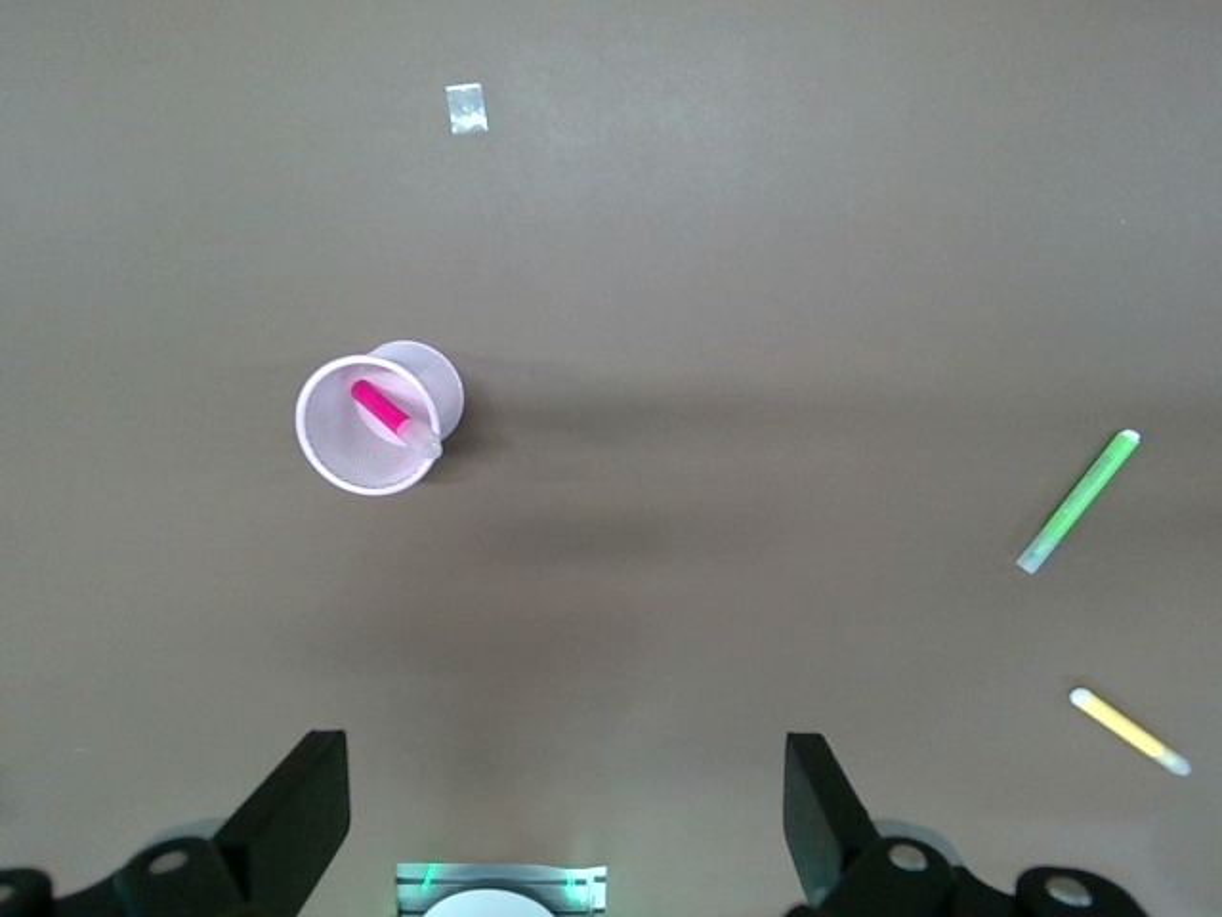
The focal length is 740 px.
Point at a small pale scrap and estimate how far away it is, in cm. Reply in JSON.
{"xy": [468, 115], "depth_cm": 49.8}
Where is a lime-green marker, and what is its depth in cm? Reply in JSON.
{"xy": [1127, 440], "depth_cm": 55.2}
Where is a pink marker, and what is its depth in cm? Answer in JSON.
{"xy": [413, 434], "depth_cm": 45.9}
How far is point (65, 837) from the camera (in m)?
0.682
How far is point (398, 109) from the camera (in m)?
0.497
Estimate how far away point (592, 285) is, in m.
0.532
